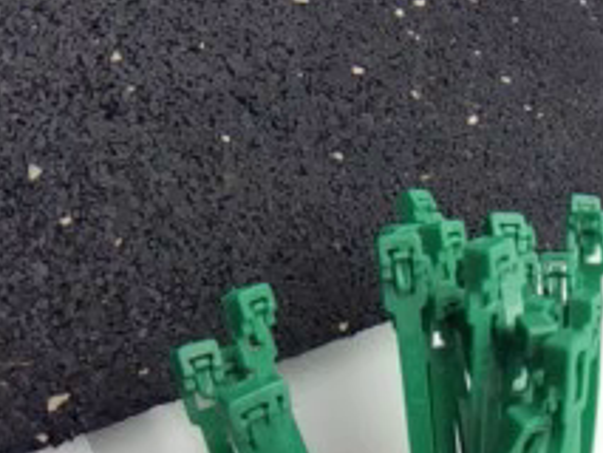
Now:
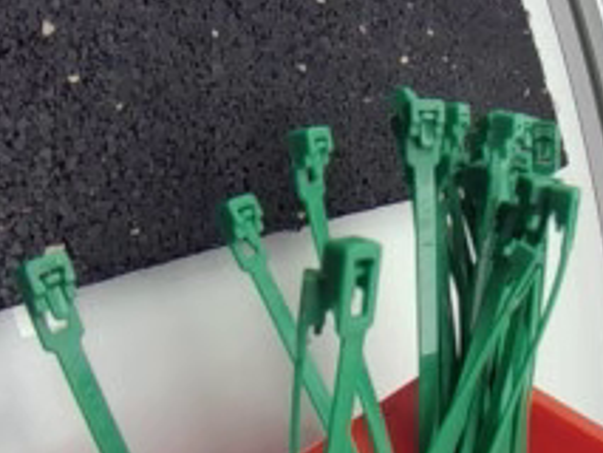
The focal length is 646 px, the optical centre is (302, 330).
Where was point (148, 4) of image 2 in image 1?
[144, 121]
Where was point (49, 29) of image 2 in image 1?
[36, 172]
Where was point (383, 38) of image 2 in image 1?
[444, 99]
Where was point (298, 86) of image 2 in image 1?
[334, 178]
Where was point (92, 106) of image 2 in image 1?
[87, 246]
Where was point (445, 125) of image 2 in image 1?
[431, 257]
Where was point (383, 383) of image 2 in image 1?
out of view
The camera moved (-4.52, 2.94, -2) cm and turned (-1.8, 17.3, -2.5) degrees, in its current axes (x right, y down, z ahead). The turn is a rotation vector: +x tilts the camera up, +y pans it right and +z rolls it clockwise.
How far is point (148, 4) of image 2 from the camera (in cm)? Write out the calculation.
In image 1: (144, 121)
Lens distortion: too large to triangulate
Depth by eye ≈ 16.9 cm
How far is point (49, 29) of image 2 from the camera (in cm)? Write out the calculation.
In image 1: (36, 172)
Lens distortion: too large to triangulate
Depth by eye ≈ 14.8 cm
